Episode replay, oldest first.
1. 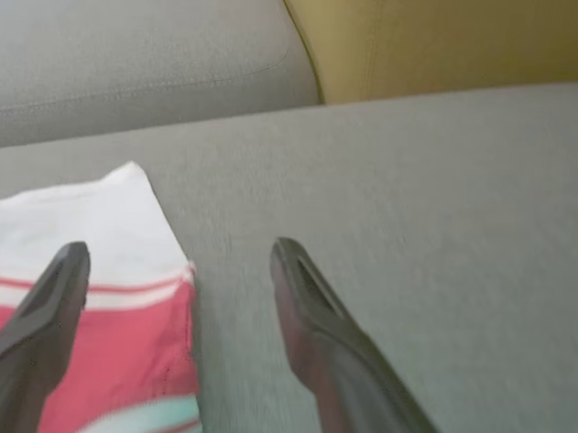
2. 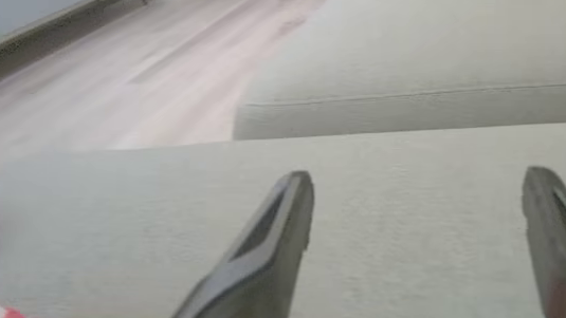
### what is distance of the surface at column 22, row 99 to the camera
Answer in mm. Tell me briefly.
Depth: 2210 millimeters.

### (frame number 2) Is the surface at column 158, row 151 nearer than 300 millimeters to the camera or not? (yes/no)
No

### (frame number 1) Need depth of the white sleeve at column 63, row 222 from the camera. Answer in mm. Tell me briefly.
Roughly 235 millimeters from the viewpoint.

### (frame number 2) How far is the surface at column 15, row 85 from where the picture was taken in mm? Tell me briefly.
About 2424 millimeters from the camera.

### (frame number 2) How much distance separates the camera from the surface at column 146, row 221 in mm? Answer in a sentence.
The surface at column 146, row 221 sits about 423 millimeters away.

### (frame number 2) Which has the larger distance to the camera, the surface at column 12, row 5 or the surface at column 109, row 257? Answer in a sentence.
That would be the surface at column 12, row 5.

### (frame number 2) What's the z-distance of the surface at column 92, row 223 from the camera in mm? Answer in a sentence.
The depth is 447 millimeters.

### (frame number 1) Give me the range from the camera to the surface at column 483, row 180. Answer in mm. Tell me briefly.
About 283 millimeters from the camera.

